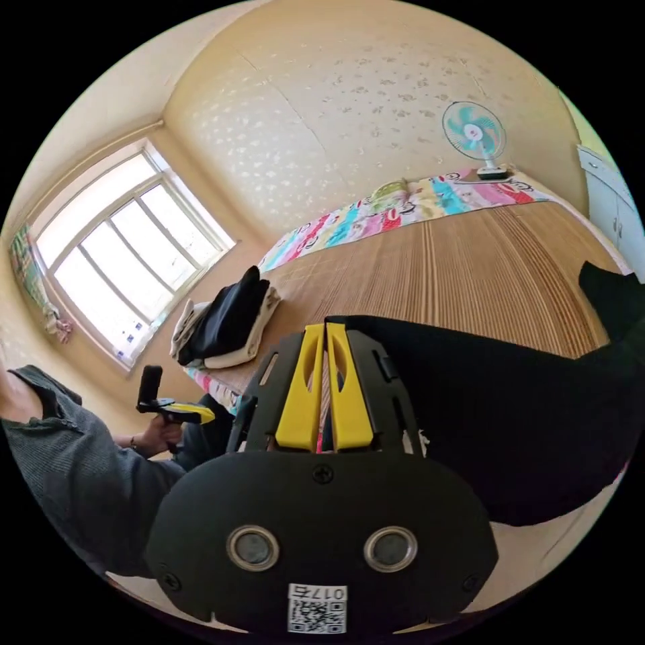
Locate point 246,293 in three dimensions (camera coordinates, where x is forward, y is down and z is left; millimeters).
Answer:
(598, -119, 266)

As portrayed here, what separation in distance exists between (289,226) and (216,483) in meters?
1.926

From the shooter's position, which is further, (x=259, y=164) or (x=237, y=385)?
(x=259, y=164)

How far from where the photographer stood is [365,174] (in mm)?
1034

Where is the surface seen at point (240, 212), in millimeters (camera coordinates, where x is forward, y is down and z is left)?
(1689, -1250, 915)

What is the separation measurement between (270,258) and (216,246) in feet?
3.016

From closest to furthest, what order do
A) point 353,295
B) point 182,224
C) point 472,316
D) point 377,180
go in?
point 472,316 → point 353,295 → point 377,180 → point 182,224

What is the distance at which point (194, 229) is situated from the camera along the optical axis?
1584 mm

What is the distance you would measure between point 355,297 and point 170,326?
160.2 centimetres

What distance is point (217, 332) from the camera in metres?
0.513

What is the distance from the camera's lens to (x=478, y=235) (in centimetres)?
39.1

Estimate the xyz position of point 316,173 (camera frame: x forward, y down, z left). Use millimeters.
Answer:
(1146, -1176, 66)

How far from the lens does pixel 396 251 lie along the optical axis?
554 millimetres

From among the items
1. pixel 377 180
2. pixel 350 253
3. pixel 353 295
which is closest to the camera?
pixel 353 295

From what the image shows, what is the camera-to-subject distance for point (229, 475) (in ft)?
0.134

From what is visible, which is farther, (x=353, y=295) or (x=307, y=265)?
(x=307, y=265)

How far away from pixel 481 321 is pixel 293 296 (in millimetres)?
622

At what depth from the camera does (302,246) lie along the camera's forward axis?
44.99 inches

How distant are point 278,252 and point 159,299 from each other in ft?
3.981

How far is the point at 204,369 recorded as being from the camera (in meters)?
0.758

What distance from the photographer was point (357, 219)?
965 millimetres

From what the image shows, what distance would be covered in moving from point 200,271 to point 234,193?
87.8 cm
